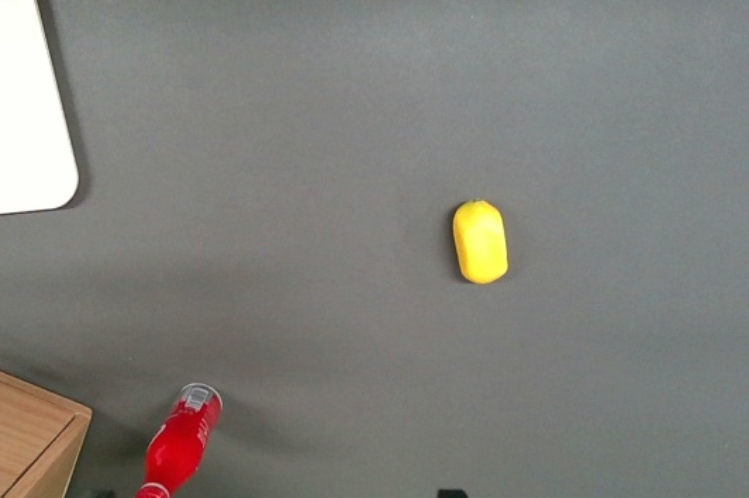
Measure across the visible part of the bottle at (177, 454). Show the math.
Real size: about 5.2 cm
Edge pixels: (152, 439), (198, 467)
Size in the image = sqrt((198 - 152)^2 + (467 - 439)^2) = 54 px
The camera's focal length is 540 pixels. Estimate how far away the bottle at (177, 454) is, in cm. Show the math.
Distance = focal length * real size / size in the image = 540 * 5.2 / 54 = 52.0 cm
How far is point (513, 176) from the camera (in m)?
0.524
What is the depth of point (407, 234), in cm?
55.0
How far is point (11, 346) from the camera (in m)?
0.618
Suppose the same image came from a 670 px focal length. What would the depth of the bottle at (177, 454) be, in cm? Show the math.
Distance = focal length * real size / size in the image = 670 * 5.2 / 54 = 64.5 cm
